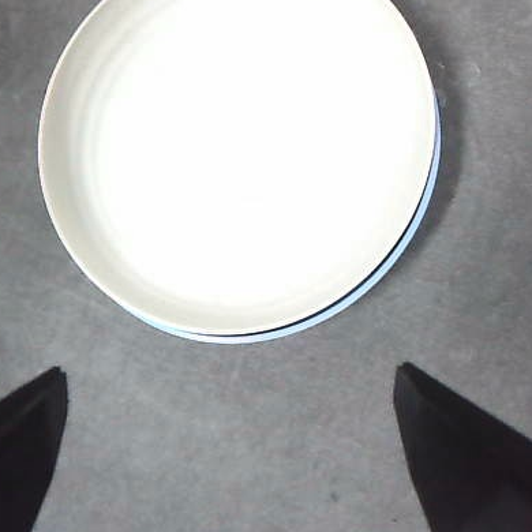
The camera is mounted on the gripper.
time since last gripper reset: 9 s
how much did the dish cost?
Can't tell the price from a photo.
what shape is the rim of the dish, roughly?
Round, like a circle
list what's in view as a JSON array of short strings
["round white dish with a raised rim", "light blue edge under the dish", "grey surface", "two black gripper fingers"]
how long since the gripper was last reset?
9 s
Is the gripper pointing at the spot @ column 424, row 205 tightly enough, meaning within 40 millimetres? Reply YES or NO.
NO
